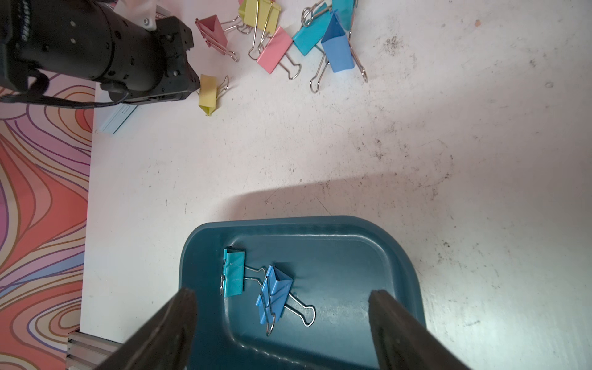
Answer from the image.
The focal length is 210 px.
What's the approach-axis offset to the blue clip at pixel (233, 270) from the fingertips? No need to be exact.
Roughly 0.13 metres.

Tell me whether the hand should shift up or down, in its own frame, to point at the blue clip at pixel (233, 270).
Down.

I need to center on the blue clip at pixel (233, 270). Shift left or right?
Left.

